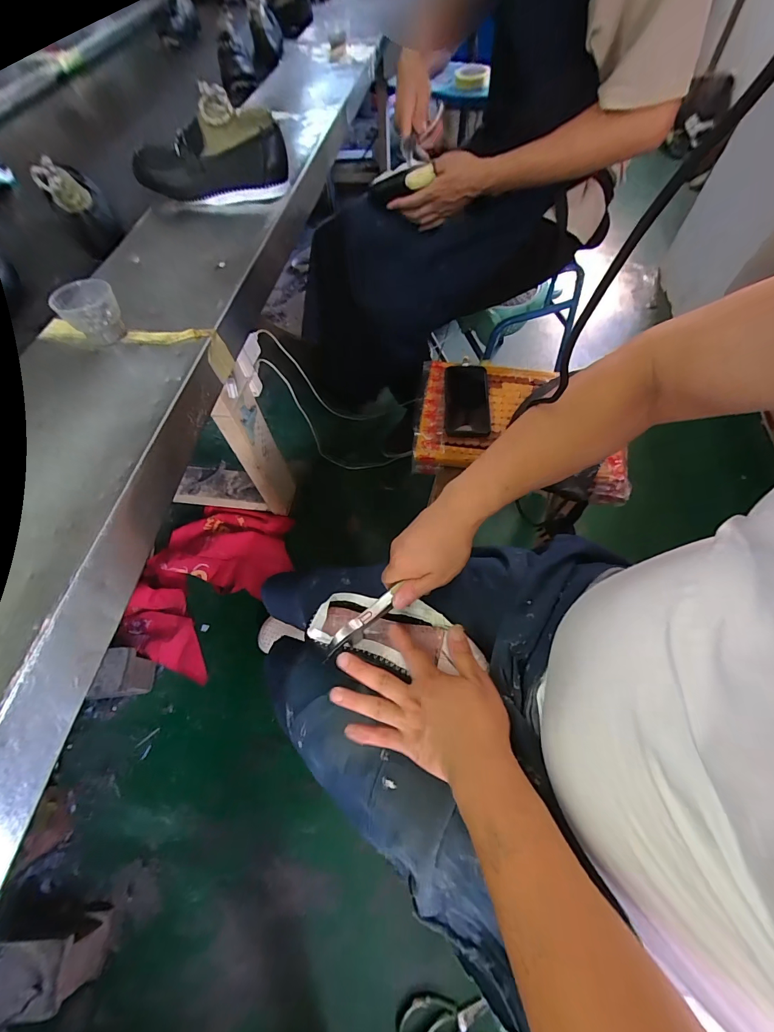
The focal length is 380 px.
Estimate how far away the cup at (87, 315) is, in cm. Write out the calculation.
Edges: (48, 306), (119, 306)
True span ≈ 8.5 cm
Span in pixels = 119 − 48 = 71 px
Distance = focal length × true span ÷ span in pixels = 380 × 8.5 ÷ 71 = 45.5 cm
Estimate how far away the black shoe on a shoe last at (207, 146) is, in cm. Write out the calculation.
Edges: (132, 159), (289, 160)
True span ≈ 25.2 cm
Span in pixels = √((289 − 132)² + (160 − 159)²) = 157 px
Distance = focal length × true span ÷ span in pixels = 380 × 25.2 ÷ 157 = 61.0 cm
